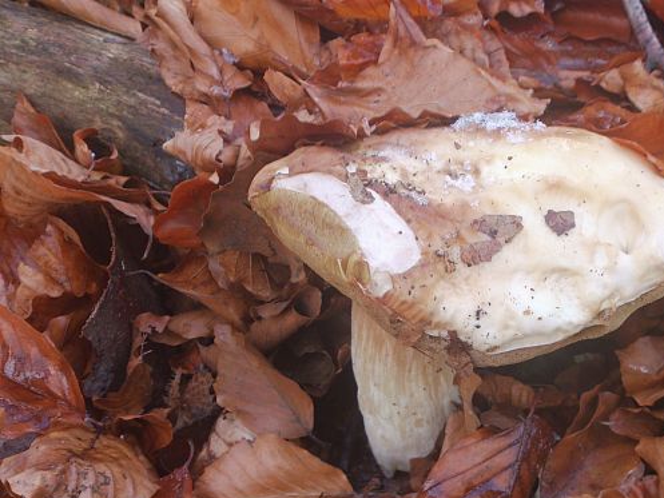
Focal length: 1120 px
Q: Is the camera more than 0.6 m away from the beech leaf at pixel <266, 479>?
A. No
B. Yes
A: A
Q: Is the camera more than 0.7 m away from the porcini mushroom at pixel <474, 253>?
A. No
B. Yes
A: A
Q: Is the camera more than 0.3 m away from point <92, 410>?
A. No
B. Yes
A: B
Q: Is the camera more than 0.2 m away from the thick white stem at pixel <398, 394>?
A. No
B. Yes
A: B
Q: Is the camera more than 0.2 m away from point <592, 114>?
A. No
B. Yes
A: B
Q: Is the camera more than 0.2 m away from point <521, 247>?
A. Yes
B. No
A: A
